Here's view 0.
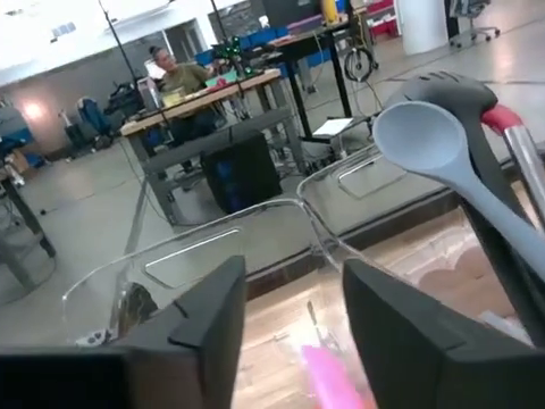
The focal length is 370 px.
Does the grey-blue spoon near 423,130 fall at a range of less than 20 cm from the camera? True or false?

false

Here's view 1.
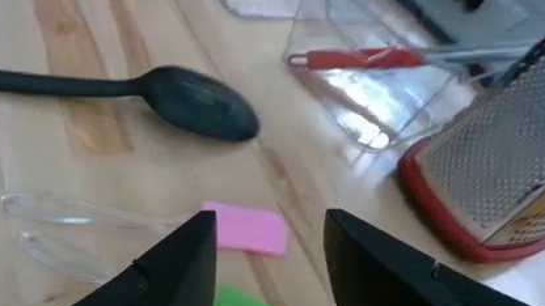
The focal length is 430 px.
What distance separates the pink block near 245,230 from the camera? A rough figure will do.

29 cm

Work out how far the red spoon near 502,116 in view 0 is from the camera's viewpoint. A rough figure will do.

29 cm

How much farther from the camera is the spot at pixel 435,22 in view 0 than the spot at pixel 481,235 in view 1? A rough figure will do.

361 cm

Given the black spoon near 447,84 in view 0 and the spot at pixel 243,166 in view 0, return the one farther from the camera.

the spot at pixel 243,166 in view 0

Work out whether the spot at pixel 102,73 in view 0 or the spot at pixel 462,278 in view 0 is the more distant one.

the spot at pixel 102,73 in view 0

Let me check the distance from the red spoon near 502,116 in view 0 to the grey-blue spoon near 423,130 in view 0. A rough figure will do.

6 cm

